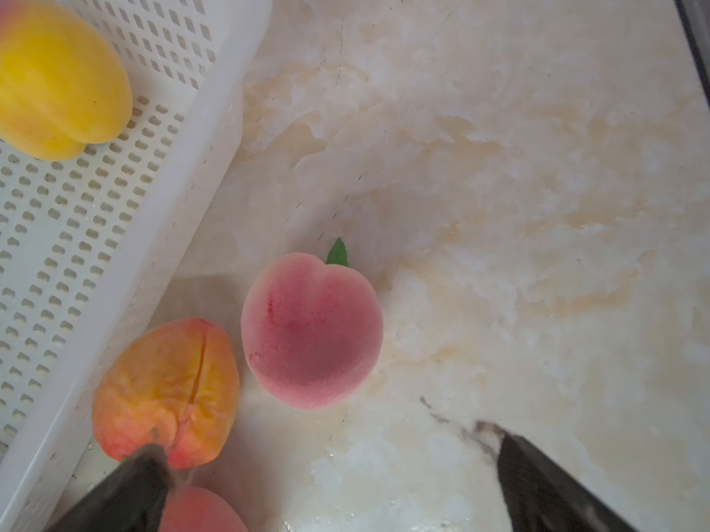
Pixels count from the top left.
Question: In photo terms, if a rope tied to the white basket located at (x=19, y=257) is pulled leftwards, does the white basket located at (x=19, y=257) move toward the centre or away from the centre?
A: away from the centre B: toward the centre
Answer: A

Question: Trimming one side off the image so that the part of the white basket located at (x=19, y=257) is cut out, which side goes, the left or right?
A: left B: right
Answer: A

